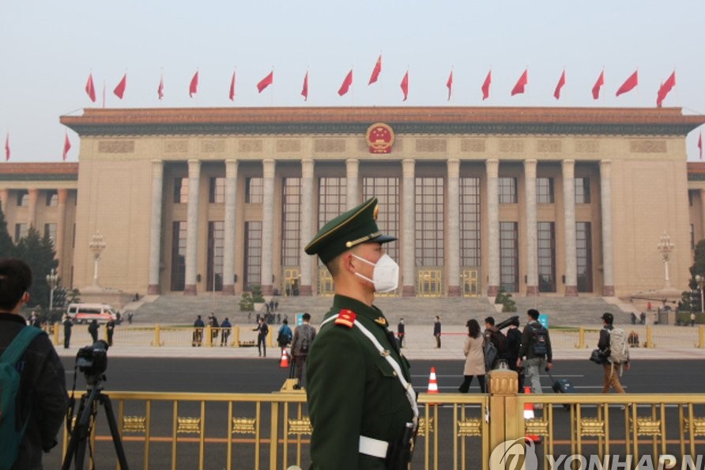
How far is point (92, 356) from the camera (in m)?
3.707
